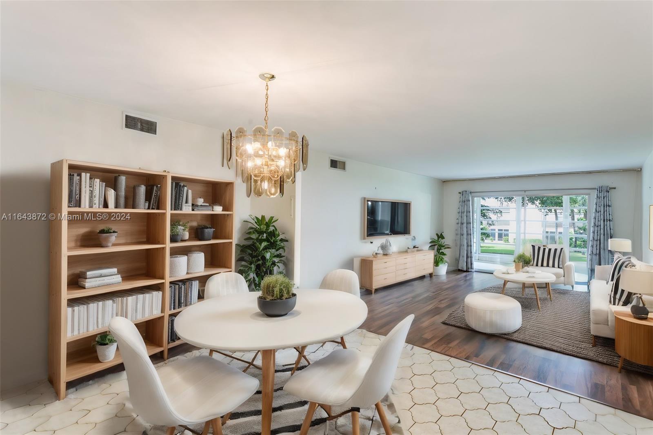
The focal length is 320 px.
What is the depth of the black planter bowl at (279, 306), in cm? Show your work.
Opposite edges: (257, 306), (296, 303)
Physical size ~ 24.7 cm
Size in pixels = sqrt((296 - 257)**2 + (306 - 303)**2) = 39 px
Depth = focal length * physical size / size in pixels = 320 * 24.7 / 39 = 202.7 cm
